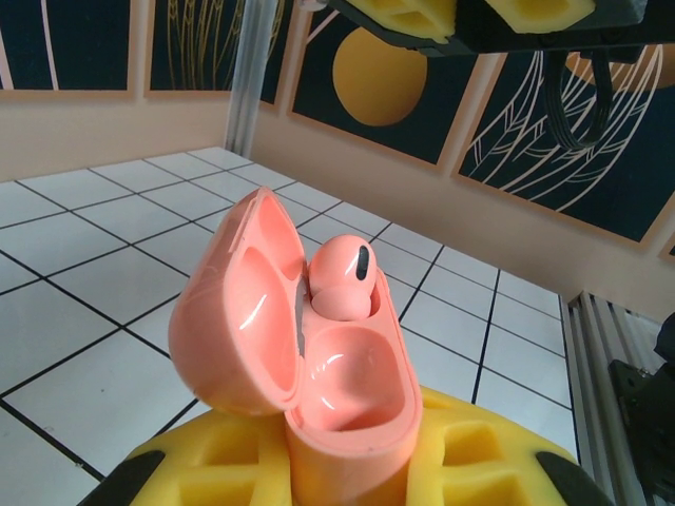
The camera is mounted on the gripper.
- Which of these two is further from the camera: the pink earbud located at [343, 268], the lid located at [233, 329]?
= pink earbud
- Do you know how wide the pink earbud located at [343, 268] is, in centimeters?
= 1.4
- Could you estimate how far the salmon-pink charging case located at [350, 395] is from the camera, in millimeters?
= 71
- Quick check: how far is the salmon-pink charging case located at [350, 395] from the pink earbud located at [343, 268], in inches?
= 1.0
